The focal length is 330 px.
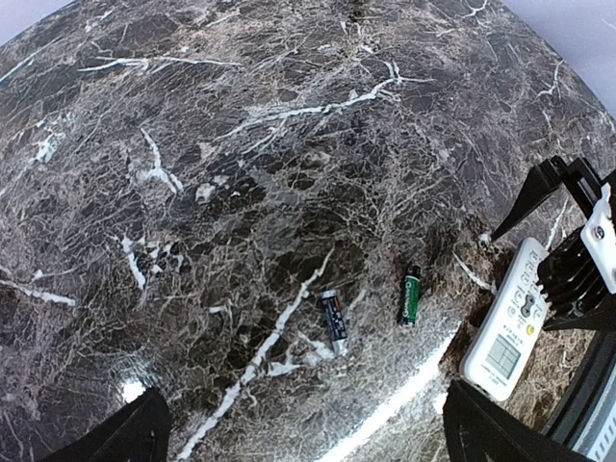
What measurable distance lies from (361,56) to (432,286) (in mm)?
229

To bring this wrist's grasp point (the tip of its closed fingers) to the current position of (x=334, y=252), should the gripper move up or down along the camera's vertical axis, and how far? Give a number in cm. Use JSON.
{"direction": "up", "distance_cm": 4.0}

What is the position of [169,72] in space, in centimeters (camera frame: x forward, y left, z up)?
(26.1, 11.8, 14.5)

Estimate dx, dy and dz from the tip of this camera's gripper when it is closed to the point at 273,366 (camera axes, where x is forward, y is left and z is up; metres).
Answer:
(0.104, 0.019, -0.030)

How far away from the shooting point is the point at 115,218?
21.3 cm

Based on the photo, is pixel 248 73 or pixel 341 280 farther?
pixel 248 73

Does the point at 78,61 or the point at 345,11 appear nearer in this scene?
the point at 78,61

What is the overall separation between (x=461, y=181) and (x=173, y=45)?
29.8 centimetres

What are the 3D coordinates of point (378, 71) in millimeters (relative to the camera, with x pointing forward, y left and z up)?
(291, -77, 157)

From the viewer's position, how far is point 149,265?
206 mm

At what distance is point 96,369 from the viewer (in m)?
0.178

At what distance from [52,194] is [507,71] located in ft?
1.680

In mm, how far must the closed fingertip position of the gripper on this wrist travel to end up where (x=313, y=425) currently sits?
116

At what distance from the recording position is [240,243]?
219mm

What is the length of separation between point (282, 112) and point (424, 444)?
0.907 feet

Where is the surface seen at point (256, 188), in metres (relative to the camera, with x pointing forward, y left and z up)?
(0.234, 0.031, 0.032)

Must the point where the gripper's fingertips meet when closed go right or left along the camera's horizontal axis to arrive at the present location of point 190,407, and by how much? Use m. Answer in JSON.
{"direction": "left", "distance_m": 0.071}

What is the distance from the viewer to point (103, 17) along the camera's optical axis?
0.282 m

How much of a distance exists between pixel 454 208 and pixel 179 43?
0.975 feet

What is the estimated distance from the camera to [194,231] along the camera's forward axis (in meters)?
0.218

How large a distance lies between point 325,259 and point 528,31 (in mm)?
548

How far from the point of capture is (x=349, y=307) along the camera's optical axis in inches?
8.43

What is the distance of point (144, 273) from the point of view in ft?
0.669

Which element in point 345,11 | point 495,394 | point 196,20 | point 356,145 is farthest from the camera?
point 345,11

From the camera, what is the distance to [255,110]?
0.256 meters

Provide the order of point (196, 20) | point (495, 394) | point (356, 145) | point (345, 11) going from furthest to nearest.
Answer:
point (345, 11), point (196, 20), point (356, 145), point (495, 394)

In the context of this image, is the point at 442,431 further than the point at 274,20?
No
